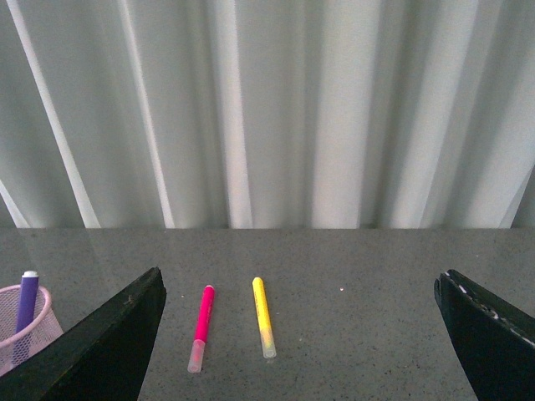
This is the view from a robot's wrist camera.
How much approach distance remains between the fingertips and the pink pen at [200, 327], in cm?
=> 21.8 centimetres more.
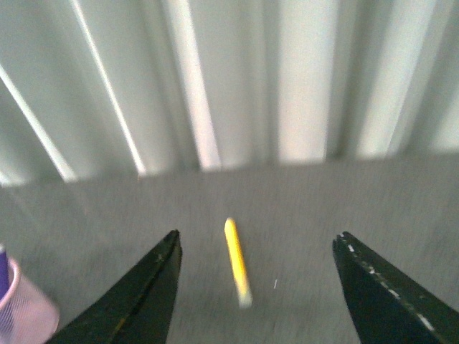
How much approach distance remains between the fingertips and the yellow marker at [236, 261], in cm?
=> 20.4 centimetres more.
